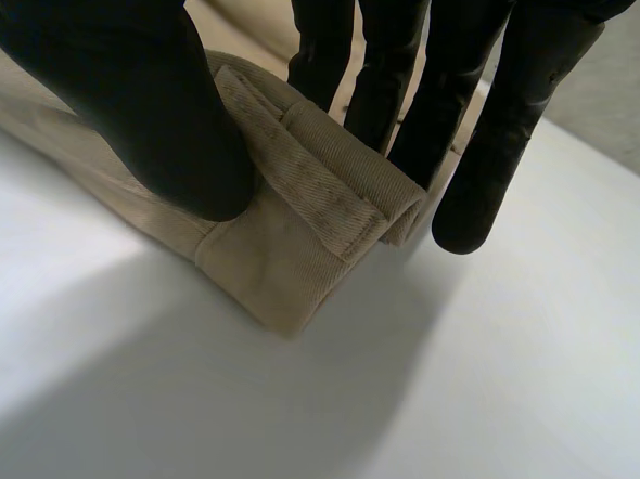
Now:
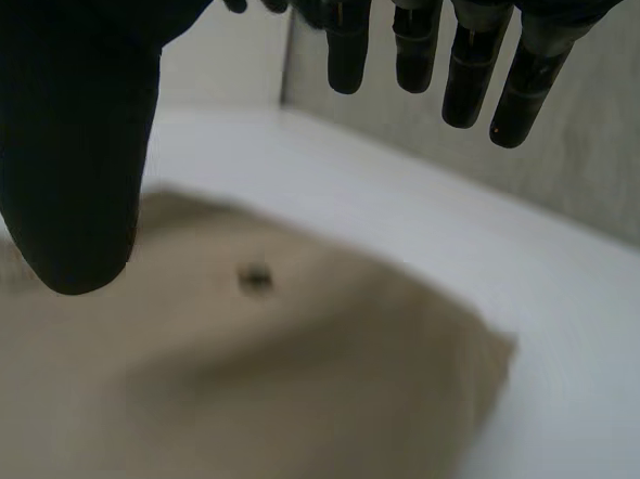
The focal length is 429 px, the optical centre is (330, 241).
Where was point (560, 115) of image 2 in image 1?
out of view
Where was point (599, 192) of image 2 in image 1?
out of view
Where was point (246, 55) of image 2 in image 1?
out of view
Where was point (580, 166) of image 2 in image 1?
out of view
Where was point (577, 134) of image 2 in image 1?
out of view
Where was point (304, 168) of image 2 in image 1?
out of view
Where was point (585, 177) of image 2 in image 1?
out of view
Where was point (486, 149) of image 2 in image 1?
out of view
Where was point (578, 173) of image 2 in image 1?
out of view
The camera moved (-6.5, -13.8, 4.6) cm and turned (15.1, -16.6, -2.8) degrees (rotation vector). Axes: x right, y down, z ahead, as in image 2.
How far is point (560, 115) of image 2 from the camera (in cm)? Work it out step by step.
Match in image 1: out of view, so can't triangulate
Estimated depth ~ 61.0 cm
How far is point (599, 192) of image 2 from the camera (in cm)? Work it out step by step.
Match in image 1: out of view, so can't triangulate
Estimated depth ~ 58.8 cm
